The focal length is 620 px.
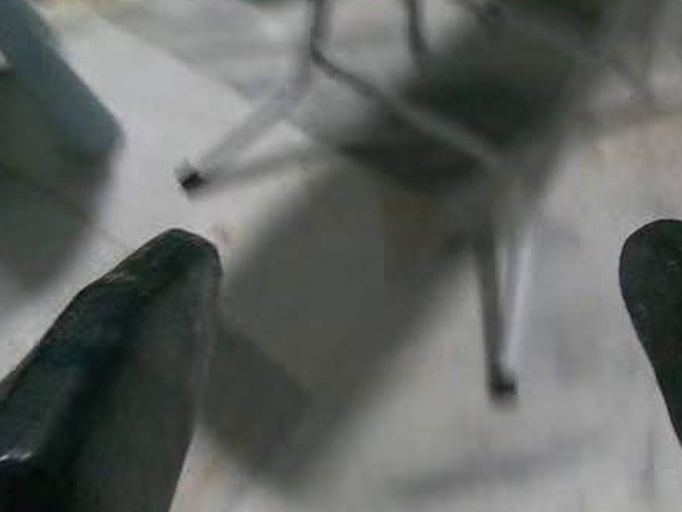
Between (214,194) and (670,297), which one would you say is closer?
(670,297)

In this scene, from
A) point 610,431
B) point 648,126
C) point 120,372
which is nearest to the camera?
point 120,372

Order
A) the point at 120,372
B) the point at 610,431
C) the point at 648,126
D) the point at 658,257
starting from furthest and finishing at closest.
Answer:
the point at 648,126, the point at 610,431, the point at 658,257, the point at 120,372

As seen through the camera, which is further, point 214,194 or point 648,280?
point 214,194

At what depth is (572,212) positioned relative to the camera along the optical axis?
2.716ft

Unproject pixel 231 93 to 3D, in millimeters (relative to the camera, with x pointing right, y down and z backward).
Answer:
(-166, -247, -939)

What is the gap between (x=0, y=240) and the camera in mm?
869

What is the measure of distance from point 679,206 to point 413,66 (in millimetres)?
445

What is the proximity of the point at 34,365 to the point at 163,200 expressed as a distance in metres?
0.84

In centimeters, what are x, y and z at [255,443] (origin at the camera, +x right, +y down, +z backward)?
(-10.4, 22.9, -78.7)

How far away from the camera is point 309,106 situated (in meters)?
0.93

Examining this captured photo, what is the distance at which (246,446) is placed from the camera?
2.579ft

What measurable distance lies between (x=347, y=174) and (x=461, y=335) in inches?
10.83

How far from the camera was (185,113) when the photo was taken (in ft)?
3.06

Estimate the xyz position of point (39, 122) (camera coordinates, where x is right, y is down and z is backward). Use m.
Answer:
(-0.448, -0.200, -0.942)

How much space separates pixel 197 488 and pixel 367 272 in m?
0.33

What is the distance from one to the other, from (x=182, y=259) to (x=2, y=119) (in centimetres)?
100.7

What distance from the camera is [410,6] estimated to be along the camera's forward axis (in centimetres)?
100.1

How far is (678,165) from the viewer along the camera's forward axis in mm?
840

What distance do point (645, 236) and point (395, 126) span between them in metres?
0.84

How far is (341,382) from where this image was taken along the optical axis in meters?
0.81

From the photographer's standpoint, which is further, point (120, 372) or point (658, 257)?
point (658, 257)

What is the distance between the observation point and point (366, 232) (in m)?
0.85
